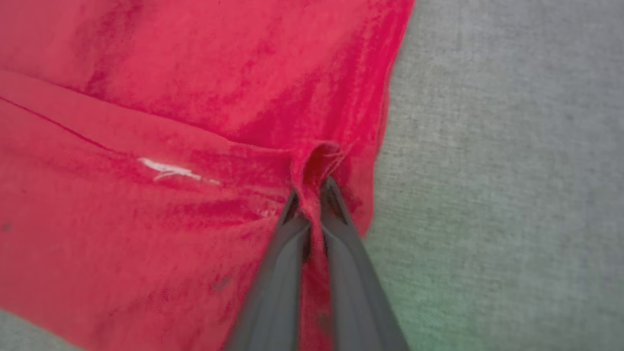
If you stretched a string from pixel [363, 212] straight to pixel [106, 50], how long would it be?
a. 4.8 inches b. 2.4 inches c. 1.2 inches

a

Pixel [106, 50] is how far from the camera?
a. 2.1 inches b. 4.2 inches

b

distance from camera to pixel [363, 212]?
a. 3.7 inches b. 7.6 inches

a

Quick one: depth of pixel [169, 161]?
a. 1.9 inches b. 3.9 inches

b

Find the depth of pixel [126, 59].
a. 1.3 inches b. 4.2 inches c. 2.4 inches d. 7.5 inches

b

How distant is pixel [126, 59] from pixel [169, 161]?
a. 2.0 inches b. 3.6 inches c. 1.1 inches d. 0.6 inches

a

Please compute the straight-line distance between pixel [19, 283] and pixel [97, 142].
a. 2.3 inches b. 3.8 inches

a

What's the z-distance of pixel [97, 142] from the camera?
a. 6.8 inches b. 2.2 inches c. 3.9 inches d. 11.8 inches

c

